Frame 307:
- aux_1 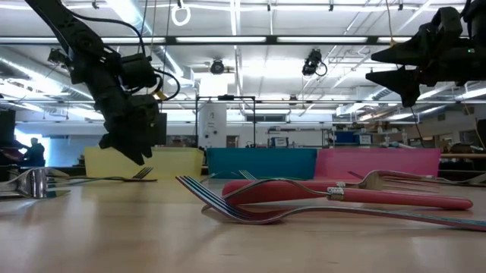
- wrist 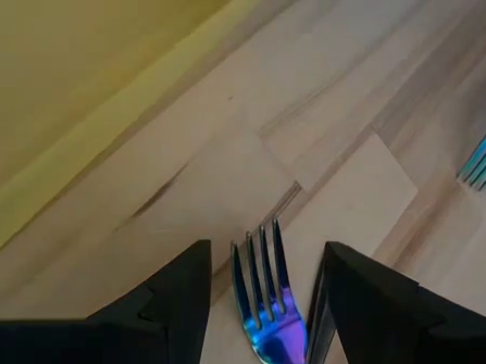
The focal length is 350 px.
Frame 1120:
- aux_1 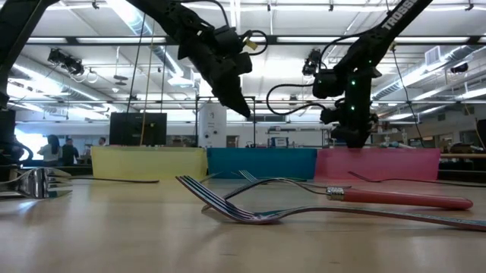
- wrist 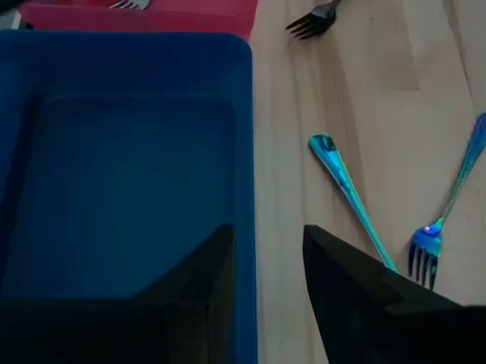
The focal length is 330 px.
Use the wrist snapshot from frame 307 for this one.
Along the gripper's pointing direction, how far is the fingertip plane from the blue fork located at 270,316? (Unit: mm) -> approx. 23 mm
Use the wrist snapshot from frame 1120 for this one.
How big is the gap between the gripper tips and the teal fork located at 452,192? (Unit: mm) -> approx. 224 mm
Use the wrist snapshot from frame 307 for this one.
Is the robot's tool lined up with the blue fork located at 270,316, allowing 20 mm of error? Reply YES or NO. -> NO
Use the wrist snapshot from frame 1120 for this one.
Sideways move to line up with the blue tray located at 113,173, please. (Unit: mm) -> left by 116 mm
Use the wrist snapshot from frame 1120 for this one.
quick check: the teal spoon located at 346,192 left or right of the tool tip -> right
